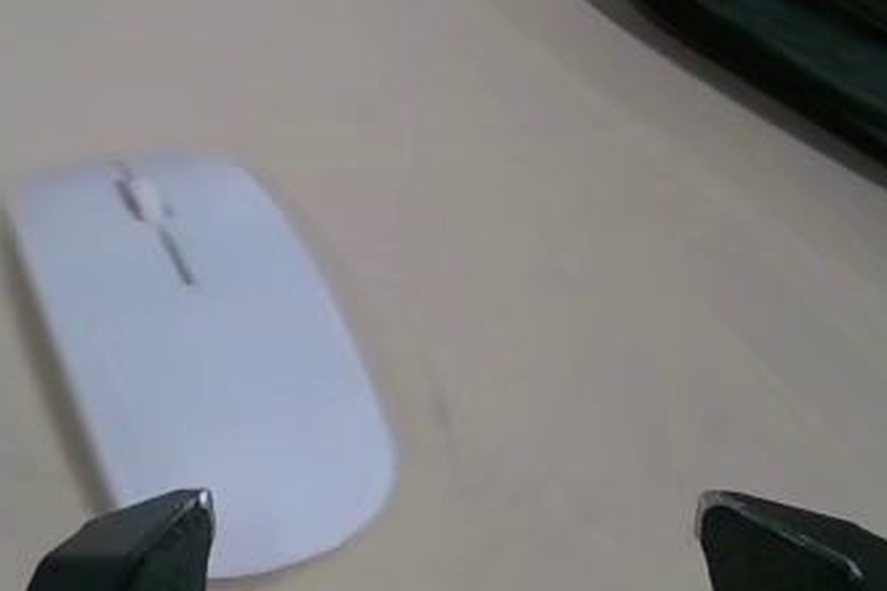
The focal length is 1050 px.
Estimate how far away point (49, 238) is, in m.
0.24
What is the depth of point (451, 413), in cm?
23.1
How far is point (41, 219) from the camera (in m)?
0.24
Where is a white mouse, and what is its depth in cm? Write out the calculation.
Position in the image: (254, 358)
Endpoints: (77, 402), (337, 306)
Size in the image = √((337 - 77)² + (402 - 306)²) = 277 px
True size ≈ 6.1 cm
Depth = focal length × true size / size in the image = 1050 × 6.1 / 277 = 23.1 cm
